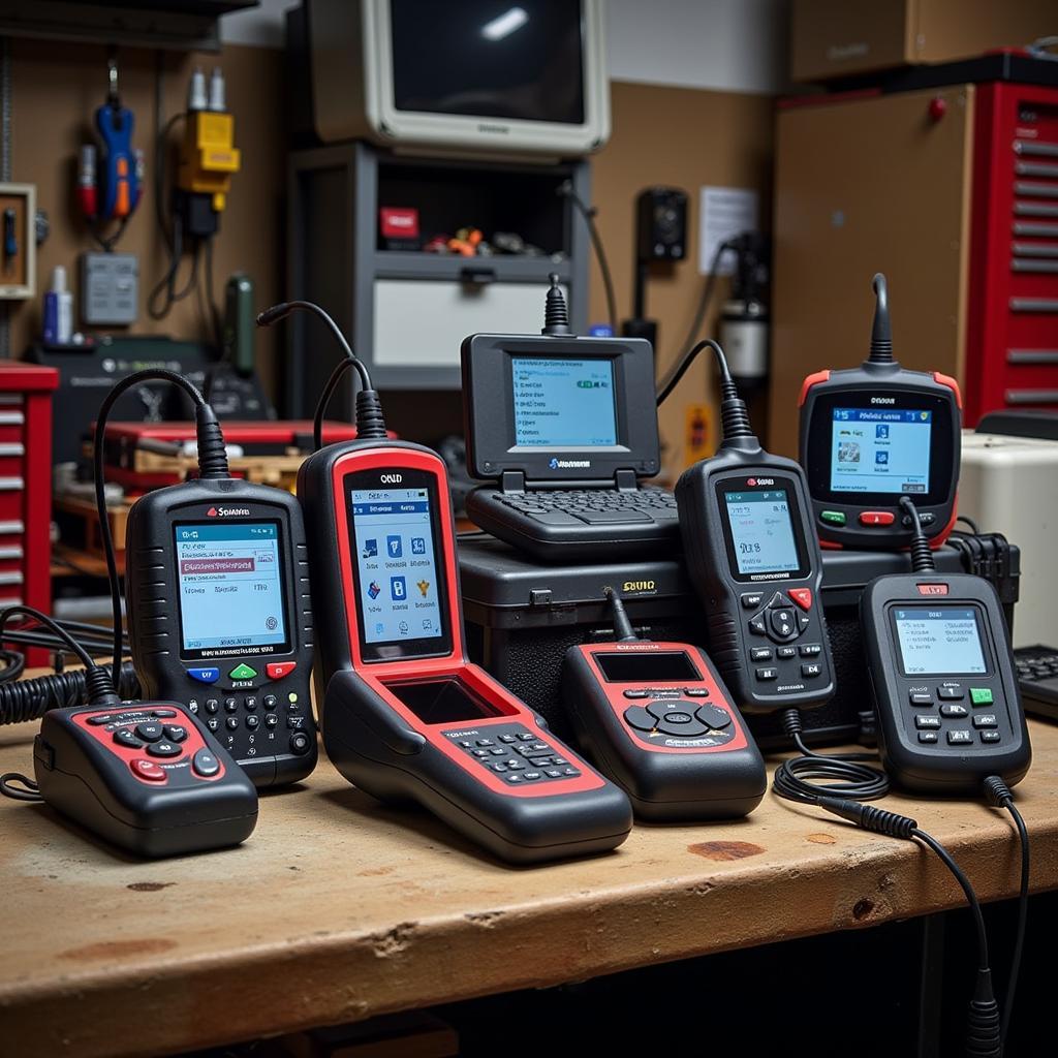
depth to the handheld diagnostic scanner at (x=428, y=666):
5.7 ft.
camera range to the laptop-style diagnostic device at (x=566, y=442):
6.4 ft.
the coiled black cable at (x=826, y=772) range from camera:
6.0 ft.
